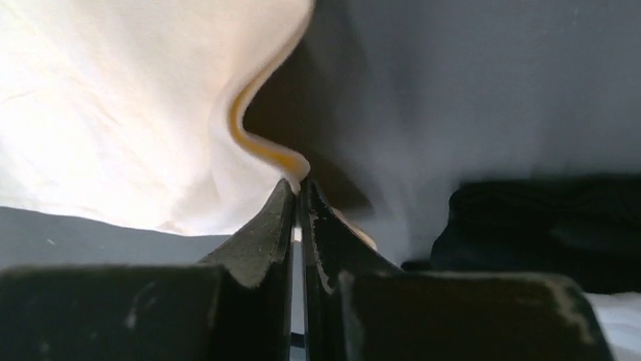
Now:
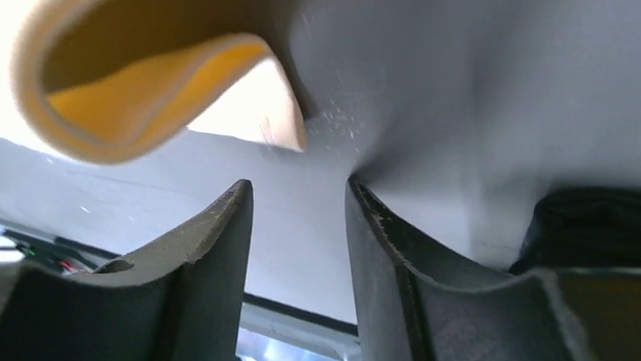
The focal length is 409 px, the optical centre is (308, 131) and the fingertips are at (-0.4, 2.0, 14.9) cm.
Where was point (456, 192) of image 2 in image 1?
[397, 199]
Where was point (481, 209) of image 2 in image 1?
[414, 207]
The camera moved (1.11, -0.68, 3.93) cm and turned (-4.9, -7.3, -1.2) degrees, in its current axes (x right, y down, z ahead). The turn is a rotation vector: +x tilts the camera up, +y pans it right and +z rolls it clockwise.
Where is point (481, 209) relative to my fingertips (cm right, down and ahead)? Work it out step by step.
Match in image 1: (414, 207)
Lens distortion: small
With the camera's turn undone = (414, 207) rotated by (4.9, 7.3, 1.2) degrees = (469, 176)
Parallax in y = 176 - 209 = -33 px
Pixels from centre = 176 - 131 = 45 px
Depth = (focal length × move down - pixels from centre × move ahead) / parallax = (409 × (-0.68) - 45 × 3.93) / (-33) = (-278.12 - 176.85) / (-33) = -454.97 / (-33) = 13.8 cm
Right of the camera = (x - centre x) × depth / focal length = (481 - 308) × 13.8 / 409 = 5.8 cm
Down from the camera = (y - centre y) × depth / focal length = (209 - 131) × 13.8 / 409 = 2.6 cm
Offset = (right, down, depth) - fingertips = (5.8, 2.6, 13.8) - (-0.4, 2.0, 14.9) = (6.2, 0.6, -1.1) cm
If I closed now, would that point be between the fingertips? no
